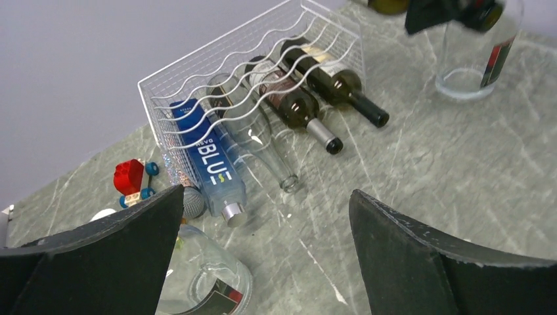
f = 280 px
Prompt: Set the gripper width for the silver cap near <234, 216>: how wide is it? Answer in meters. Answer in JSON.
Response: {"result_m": 0.03}

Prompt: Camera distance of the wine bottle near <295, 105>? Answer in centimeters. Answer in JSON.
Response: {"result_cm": 51}

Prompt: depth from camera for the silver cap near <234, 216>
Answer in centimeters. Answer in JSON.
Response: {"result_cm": 42}

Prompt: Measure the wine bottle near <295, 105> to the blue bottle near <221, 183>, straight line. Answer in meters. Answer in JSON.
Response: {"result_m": 0.19}

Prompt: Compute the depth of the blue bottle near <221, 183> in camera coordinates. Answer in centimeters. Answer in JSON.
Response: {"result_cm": 43}

